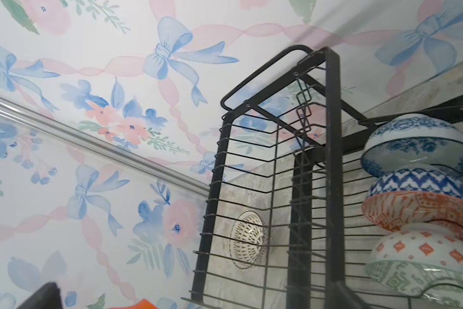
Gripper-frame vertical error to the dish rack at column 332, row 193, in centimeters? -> Down: 5.4 cm.
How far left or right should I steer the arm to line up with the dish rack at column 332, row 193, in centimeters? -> Right: 11.9 cm.
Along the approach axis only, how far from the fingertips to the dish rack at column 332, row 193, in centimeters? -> Approximately 12.6 cm.
